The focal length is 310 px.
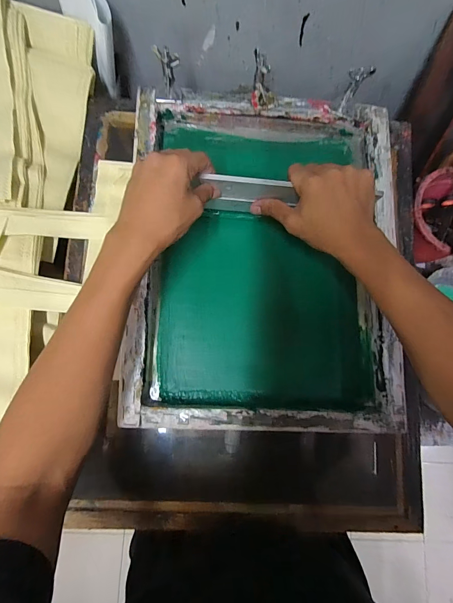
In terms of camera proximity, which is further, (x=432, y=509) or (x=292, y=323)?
(x=432, y=509)

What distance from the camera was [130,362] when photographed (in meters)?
0.369

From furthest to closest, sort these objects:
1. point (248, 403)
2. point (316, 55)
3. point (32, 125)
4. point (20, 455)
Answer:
point (316, 55)
point (32, 125)
point (248, 403)
point (20, 455)

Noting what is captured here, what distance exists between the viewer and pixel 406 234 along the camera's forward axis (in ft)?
1.503

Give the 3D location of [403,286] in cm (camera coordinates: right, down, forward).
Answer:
(17.2, -1.4, 30.0)

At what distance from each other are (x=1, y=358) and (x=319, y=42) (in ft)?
2.137

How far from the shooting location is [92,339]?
269 millimetres

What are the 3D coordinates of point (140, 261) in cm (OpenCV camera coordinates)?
(-8.0, -3.7, 28.5)

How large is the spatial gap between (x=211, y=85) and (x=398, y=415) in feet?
2.040

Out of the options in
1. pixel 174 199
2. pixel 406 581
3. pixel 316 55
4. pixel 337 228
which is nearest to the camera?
pixel 174 199

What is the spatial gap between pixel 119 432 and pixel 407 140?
669 millimetres

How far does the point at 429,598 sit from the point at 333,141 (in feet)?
5.572

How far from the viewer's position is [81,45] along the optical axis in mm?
449

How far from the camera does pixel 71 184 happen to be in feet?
1.477

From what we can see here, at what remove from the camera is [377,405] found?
404mm

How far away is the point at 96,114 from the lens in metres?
0.461

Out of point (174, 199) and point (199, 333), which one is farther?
point (199, 333)

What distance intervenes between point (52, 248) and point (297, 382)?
397 mm

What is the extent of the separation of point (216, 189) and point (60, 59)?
333 millimetres

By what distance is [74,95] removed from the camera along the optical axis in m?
0.456

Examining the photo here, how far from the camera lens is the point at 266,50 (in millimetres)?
497

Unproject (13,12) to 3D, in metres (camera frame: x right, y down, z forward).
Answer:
(-0.292, -0.397, 0.423)

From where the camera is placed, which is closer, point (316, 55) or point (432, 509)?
point (316, 55)
